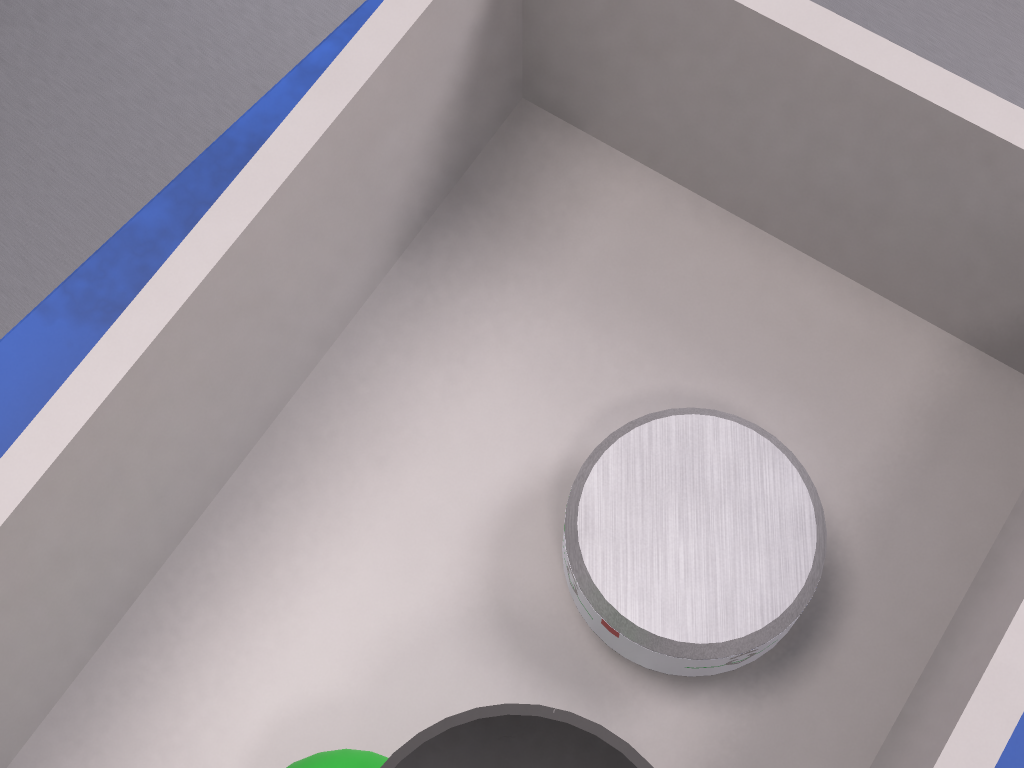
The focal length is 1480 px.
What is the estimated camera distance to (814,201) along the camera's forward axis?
521mm

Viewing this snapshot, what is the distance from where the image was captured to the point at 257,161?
434mm

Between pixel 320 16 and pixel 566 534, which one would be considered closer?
pixel 566 534

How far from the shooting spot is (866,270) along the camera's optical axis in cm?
53.8

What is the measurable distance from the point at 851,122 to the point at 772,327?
95 millimetres

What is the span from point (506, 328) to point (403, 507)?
7.7 centimetres

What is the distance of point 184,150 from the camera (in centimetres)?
157.7

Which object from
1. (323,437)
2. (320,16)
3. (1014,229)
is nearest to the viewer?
(1014,229)

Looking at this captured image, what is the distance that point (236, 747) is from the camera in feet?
1.588

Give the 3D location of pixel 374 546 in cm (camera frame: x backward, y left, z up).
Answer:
(-51.0, 4.7, -5.6)

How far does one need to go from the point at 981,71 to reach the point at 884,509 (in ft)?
4.005

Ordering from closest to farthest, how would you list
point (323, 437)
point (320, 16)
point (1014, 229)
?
point (1014, 229)
point (323, 437)
point (320, 16)

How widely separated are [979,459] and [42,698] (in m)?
0.328

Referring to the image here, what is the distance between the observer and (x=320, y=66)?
0.590 m

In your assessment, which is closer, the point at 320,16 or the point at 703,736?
the point at 703,736

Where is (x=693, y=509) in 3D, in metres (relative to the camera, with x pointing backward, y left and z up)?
(-0.478, -0.059, -0.041)

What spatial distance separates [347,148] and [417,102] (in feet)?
0.135

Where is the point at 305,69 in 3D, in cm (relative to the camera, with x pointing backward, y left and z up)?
(-59.0, 8.2, 12.5)

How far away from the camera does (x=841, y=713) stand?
0.487 meters

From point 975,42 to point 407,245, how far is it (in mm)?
1244

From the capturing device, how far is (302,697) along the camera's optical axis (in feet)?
1.609

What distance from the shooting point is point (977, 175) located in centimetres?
45.6

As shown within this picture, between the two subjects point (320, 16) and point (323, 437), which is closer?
point (323, 437)
